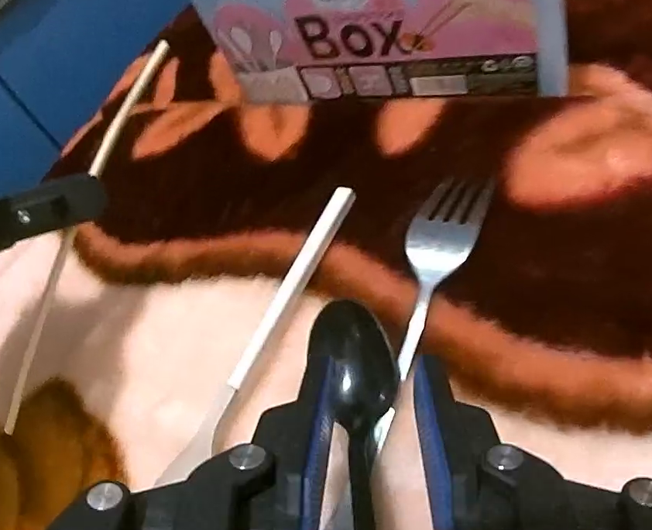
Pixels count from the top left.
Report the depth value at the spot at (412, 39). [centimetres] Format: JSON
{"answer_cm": 18.9}

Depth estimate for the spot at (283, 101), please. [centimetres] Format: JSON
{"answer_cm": 25.6}

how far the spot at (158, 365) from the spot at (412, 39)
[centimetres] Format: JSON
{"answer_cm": 17.6}

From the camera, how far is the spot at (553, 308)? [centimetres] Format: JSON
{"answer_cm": 13.4}

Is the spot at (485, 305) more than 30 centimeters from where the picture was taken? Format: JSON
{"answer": false}

